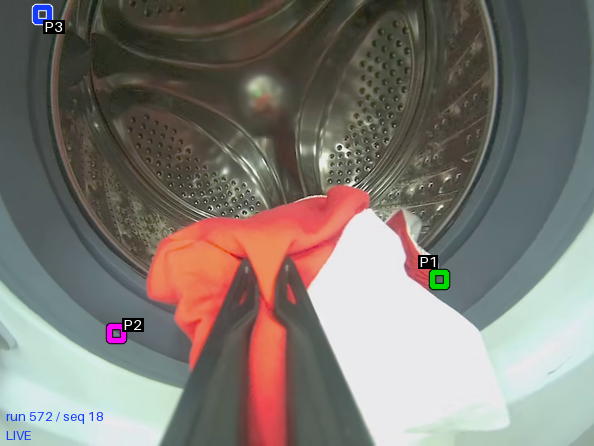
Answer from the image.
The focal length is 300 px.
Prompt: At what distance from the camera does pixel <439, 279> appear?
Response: 221 mm

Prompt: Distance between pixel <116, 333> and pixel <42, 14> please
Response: 191 mm

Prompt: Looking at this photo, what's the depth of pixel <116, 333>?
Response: 188 mm

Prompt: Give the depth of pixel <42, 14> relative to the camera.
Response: 145 mm

